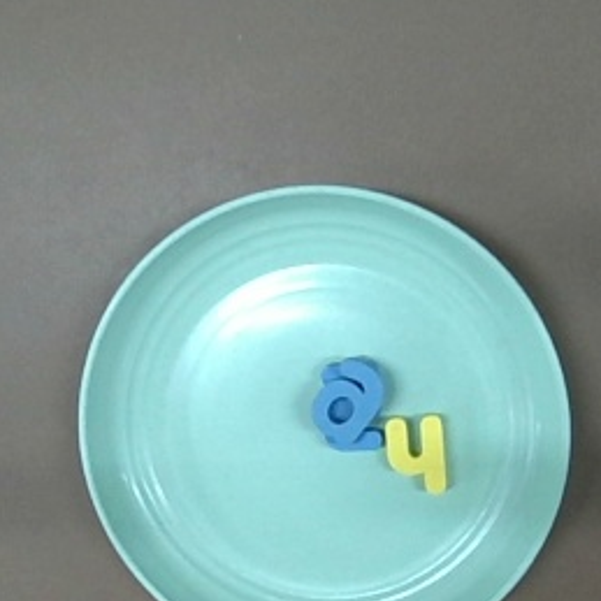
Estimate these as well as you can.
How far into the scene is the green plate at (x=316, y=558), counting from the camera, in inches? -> Relative to the camera, the green plate at (x=316, y=558) sits at a depth of 15.4 inches.
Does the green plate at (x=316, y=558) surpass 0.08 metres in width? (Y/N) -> Y
